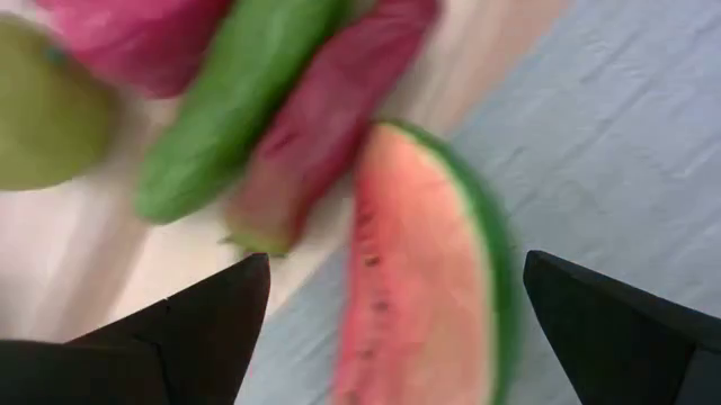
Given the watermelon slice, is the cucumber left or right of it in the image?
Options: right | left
left
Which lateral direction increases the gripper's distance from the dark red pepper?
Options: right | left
right
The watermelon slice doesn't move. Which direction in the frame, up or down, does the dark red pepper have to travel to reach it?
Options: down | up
down
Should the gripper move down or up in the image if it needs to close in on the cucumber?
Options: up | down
up
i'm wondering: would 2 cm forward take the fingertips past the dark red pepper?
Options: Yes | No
No
